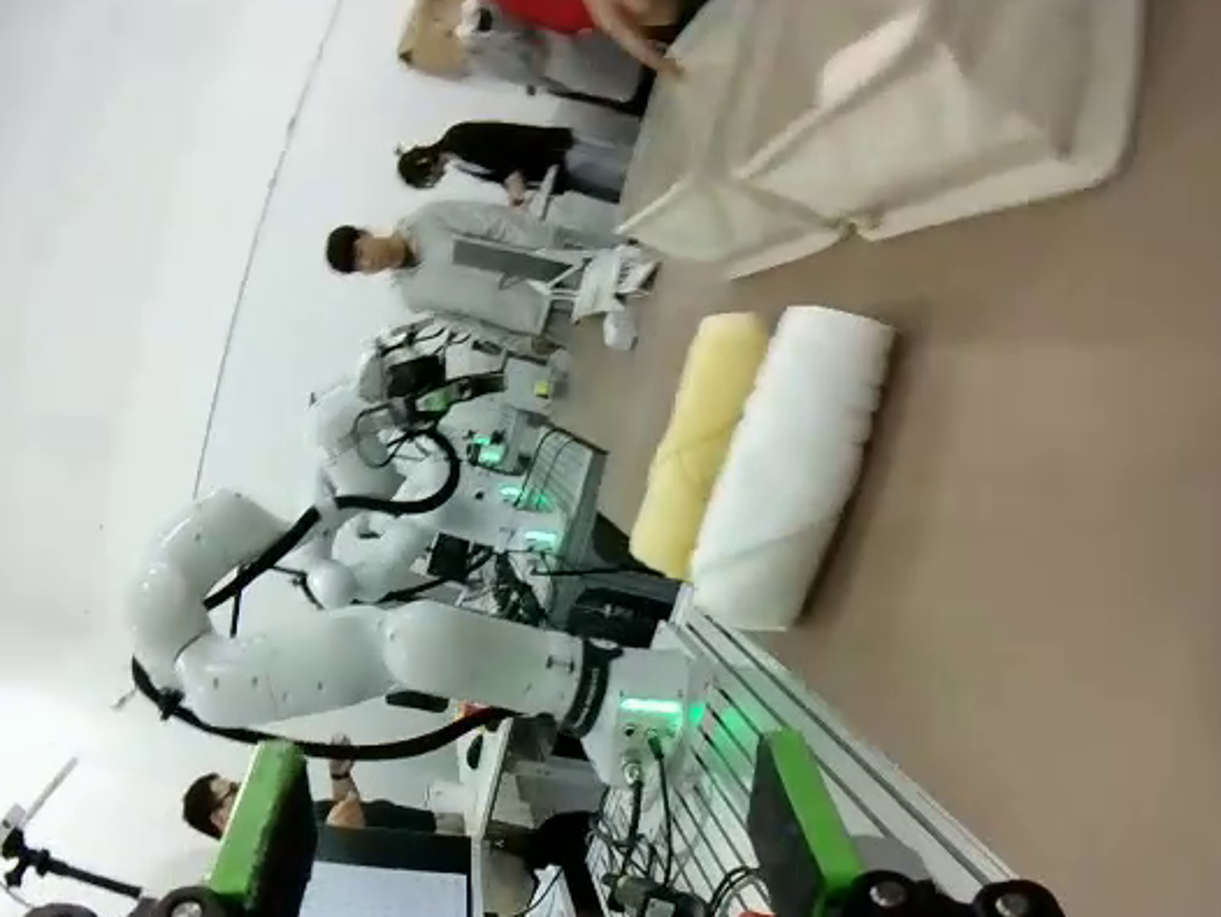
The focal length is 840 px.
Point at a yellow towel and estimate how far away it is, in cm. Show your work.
Position in the image: (727, 349)
Opposite edges: (652, 565), (741, 313)
Size in the image = sqrt((741 - 652)^2 + (565 - 313)^2) = 267 px
Physical size: about 22.3 cm
Depth = focal length * physical size / size in the image = 840 * 22.3 / 267 = 70.2 cm
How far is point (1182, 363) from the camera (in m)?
0.274
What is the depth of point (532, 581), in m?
2.302
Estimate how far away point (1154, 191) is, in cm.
29.6
